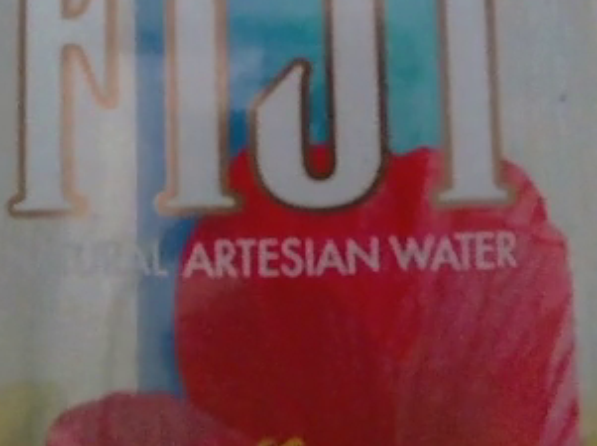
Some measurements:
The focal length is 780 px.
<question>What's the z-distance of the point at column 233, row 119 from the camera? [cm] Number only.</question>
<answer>6.0</answer>
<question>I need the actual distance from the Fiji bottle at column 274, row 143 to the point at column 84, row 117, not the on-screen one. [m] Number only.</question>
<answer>0.015</answer>
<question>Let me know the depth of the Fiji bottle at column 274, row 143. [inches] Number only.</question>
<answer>2.3</answer>
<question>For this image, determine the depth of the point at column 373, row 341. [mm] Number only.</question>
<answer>59</answer>
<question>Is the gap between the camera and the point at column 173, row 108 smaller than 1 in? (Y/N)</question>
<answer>N</answer>
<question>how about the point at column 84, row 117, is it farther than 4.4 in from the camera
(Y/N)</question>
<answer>N</answer>
